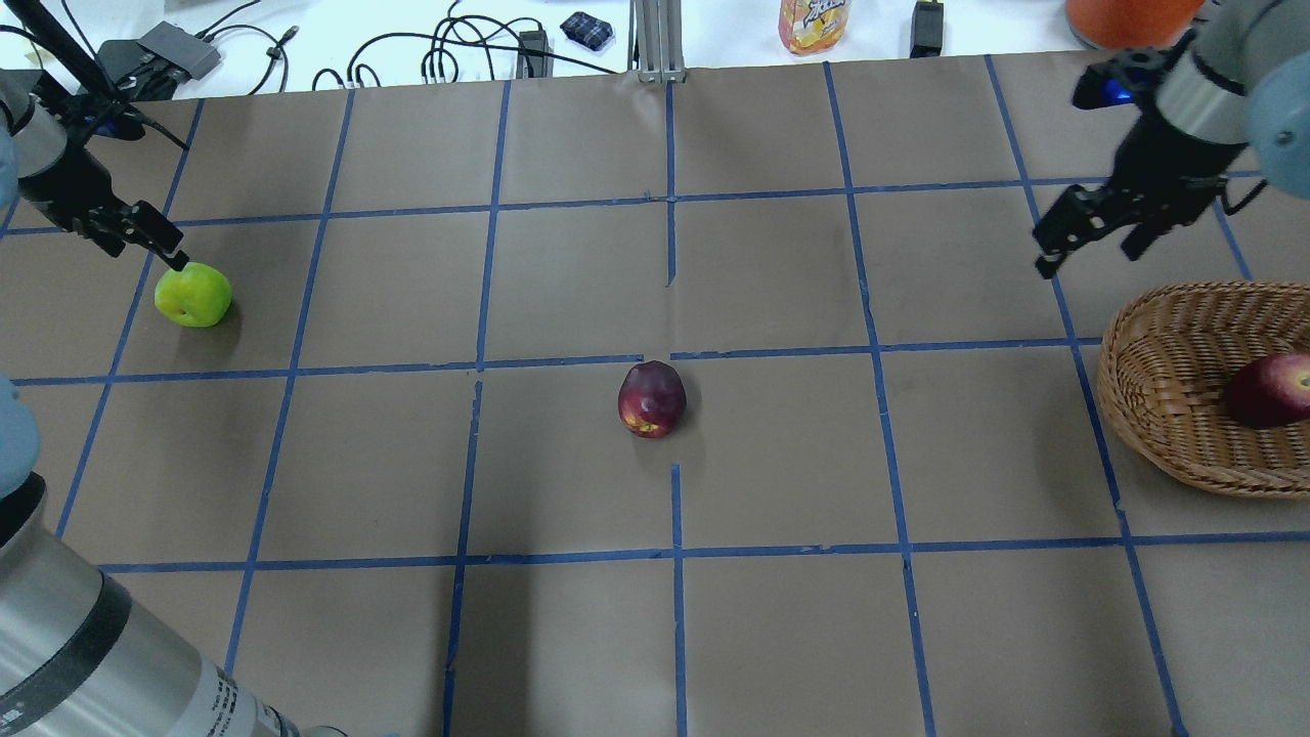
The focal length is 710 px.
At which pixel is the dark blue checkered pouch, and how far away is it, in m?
(593, 33), 1.210 m
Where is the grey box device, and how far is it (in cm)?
(195, 55), 122.7 cm
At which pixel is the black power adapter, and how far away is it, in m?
(541, 66), 1.160 m
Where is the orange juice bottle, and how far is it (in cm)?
(804, 27), 114.7 cm
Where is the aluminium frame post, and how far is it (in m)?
(656, 24), 0.974 m
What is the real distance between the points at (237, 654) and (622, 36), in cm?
106.0
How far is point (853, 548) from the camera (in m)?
0.78
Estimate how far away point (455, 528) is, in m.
0.81
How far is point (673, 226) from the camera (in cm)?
96.4
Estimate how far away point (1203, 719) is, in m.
0.70
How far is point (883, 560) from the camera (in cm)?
77.0
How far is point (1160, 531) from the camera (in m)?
0.77
